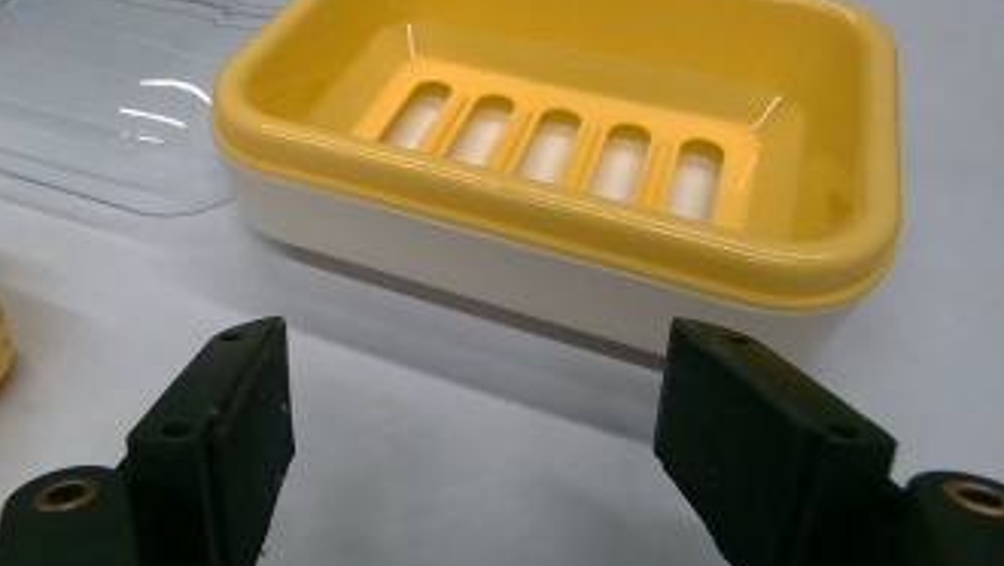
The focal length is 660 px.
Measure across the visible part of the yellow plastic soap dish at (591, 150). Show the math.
Real span: about 12.3 cm
Opposite edges: (222, 153), (894, 167)
Span in the image = sqrt((894 - 222)^2 + (167 - 153)^2) = 672 px
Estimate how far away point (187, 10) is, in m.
0.223
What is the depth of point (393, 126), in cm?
17.1
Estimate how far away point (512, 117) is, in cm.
16.8
